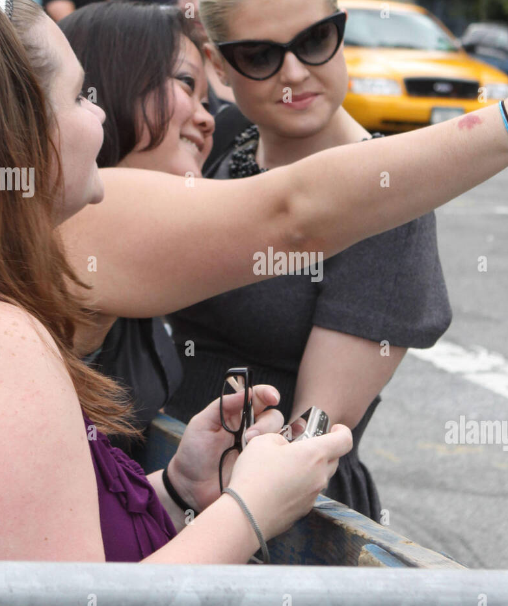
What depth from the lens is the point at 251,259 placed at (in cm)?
210

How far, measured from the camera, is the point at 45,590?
123 centimetres

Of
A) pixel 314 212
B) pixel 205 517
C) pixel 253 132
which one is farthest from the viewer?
pixel 253 132

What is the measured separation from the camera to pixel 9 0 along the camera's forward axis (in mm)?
1683

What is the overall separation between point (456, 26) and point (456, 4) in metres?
2.08

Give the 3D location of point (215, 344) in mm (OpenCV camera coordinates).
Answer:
(-84, 91, 2668)

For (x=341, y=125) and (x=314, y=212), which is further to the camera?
(x=341, y=125)

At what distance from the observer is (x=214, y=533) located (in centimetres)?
161

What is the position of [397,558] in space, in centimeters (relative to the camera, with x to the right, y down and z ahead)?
(21, 38, 179)

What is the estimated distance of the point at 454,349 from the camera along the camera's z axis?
7.03m

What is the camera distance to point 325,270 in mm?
2448

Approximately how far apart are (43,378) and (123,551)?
1.44 feet

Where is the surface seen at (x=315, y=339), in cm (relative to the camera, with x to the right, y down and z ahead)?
(12, 7, 241)

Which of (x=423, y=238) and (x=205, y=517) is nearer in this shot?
(x=205, y=517)

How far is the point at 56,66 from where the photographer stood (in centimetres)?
174

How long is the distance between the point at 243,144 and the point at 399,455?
2.76 meters

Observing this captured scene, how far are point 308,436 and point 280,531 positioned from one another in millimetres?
244

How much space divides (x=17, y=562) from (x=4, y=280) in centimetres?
46

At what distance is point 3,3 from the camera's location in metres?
1.65

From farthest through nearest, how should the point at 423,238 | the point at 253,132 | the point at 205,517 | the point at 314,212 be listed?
1. the point at 253,132
2. the point at 423,238
3. the point at 314,212
4. the point at 205,517

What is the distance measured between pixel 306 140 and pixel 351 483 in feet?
2.47

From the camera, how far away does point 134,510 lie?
185 centimetres

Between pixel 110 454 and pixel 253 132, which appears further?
pixel 253 132
